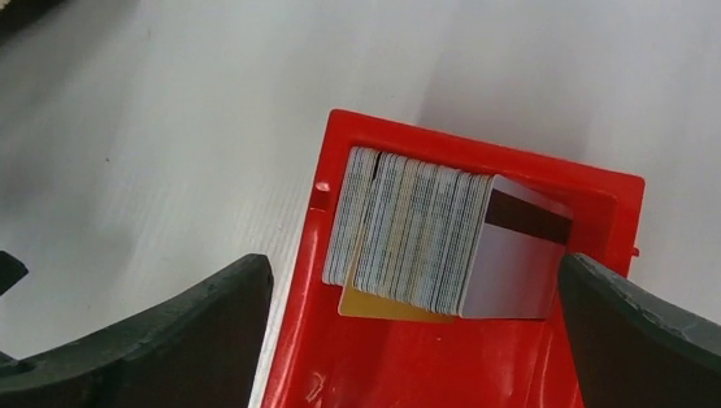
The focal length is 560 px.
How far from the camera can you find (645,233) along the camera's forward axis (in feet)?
0.865

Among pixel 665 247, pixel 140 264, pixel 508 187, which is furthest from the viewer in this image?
pixel 140 264

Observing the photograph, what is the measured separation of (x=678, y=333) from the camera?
0.086m

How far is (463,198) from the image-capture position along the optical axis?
20.6 centimetres

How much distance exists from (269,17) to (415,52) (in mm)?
79

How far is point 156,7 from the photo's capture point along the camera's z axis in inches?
12.28

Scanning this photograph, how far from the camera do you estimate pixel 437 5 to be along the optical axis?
28.5cm

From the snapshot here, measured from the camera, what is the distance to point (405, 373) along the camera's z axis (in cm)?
28.2

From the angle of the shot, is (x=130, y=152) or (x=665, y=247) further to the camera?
(x=130, y=152)

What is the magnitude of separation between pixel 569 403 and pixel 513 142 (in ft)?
0.423

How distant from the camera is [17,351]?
32.0 cm

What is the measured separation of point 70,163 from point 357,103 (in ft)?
0.522

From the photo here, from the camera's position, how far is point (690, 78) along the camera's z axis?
26.2cm

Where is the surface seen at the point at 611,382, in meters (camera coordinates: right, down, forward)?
(0.049, 0.035, 0.105)

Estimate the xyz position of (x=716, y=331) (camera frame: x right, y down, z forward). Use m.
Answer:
(0.059, 0.021, 0.087)

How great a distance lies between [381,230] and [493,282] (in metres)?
0.047

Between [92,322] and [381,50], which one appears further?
[92,322]

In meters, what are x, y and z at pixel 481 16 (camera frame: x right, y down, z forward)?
(0.062, -0.096, 0.281)

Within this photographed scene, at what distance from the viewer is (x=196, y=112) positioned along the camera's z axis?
1.004 feet

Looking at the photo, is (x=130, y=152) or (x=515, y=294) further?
(x=130, y=152)

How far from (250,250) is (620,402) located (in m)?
0.225

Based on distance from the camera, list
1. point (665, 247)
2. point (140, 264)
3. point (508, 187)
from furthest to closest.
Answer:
point (140, 264), point (665, 247), point (508, 187)

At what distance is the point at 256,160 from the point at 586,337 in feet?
0.699
